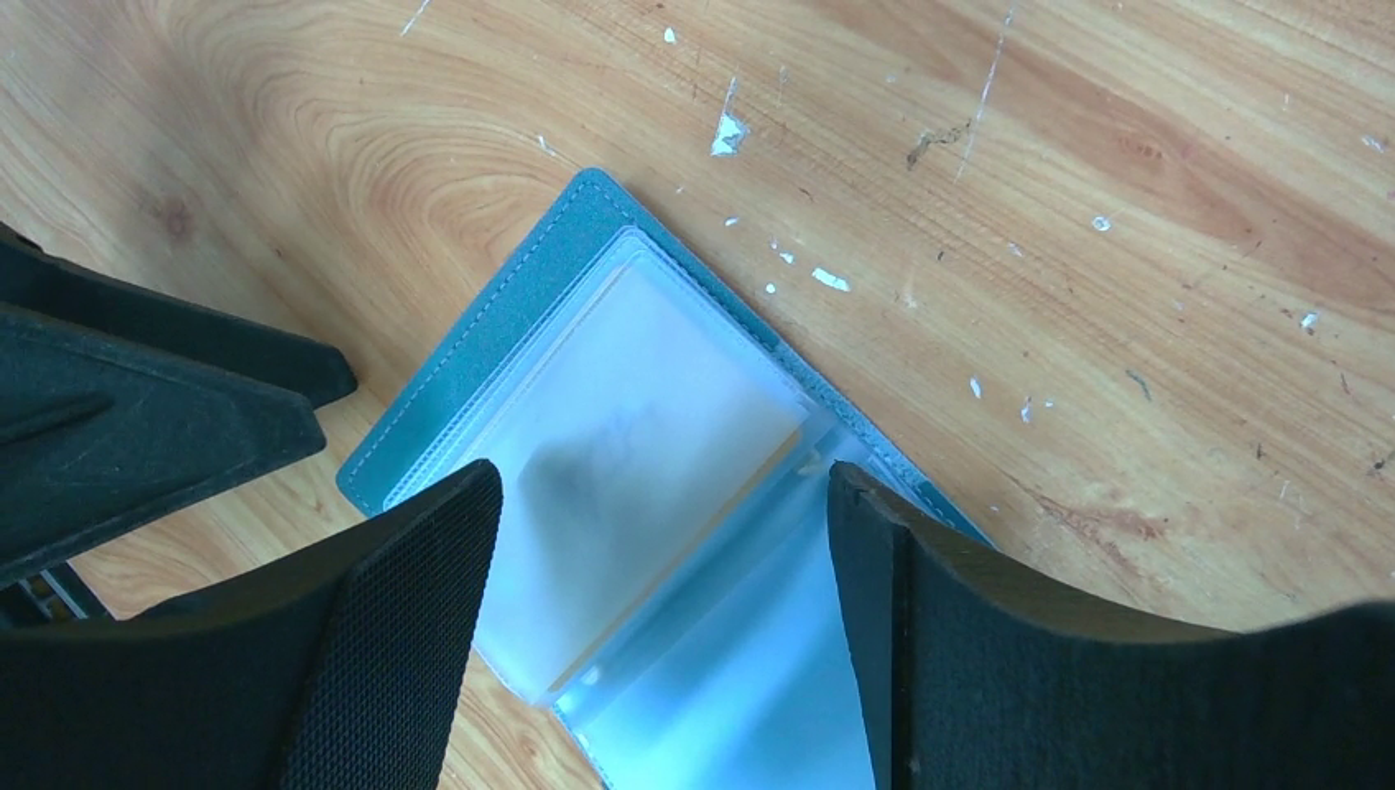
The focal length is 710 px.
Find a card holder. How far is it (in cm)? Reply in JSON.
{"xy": [660, 428], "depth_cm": 14.8}
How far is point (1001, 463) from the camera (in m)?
0.15
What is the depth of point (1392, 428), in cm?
12.7
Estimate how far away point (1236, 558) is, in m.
0.13
